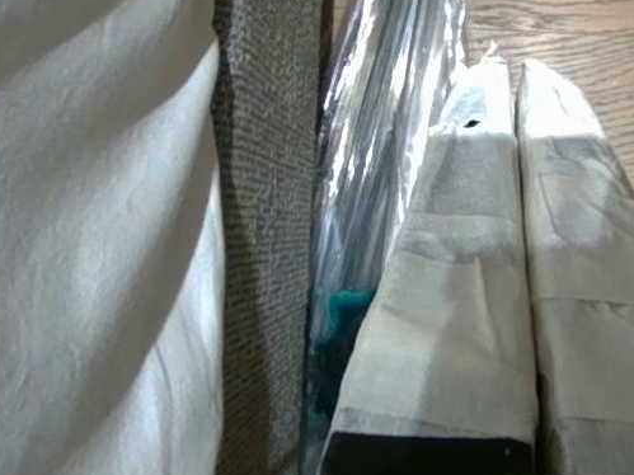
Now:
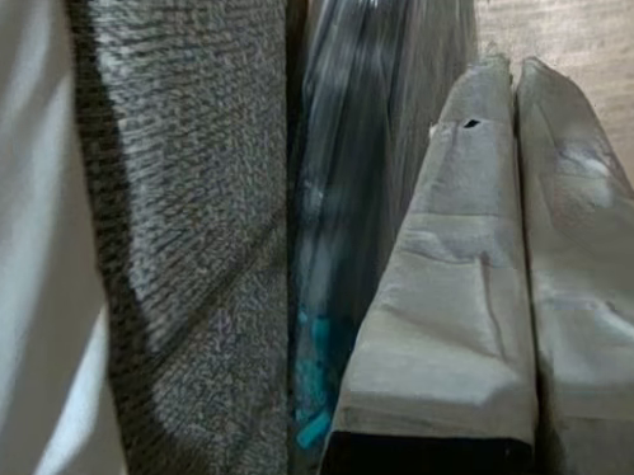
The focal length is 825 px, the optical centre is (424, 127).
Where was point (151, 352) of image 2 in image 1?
[236, 122]
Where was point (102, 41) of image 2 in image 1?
out of view
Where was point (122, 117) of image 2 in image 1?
out of view
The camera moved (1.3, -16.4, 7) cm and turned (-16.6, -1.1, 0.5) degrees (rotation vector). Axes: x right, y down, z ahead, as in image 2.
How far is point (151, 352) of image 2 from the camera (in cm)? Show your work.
Same point in image 1: (236, 122)
Lens distortion: small
Corrected for the turn = (236, 122) rotated by (16.6, 1.1, -0.5) degrees = (244, -122)
Shift in y = -122 − 352 = -474 px
Pixels from centre = -122 − 127 = -249 px
Depth = (focal length × move down − pixels from centre × move ahead) ÷ shift = (825 × (-16.4) − (-249) × 7) ÷ (-474) = (-13530 − (-1743)) ÷ (-474) = -11787 ÷ (-474) = 24.9 cm
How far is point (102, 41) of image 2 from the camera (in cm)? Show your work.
Same point in image 1: out of view, so can't triangulate
Depth by eye ≈ 22.2 cm
